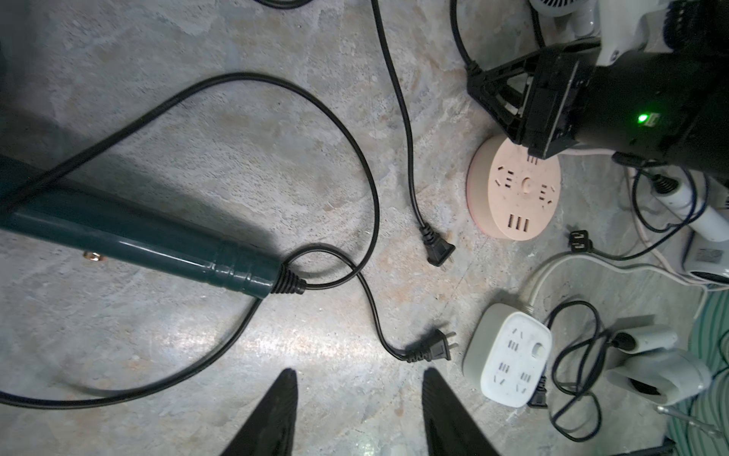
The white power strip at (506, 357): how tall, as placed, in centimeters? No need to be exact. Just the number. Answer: 3
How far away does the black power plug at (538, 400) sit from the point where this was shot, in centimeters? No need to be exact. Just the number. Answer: 33
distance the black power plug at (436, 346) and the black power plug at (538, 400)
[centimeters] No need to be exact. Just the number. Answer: 19
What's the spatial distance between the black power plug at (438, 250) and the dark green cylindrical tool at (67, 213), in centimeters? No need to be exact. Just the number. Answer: 26
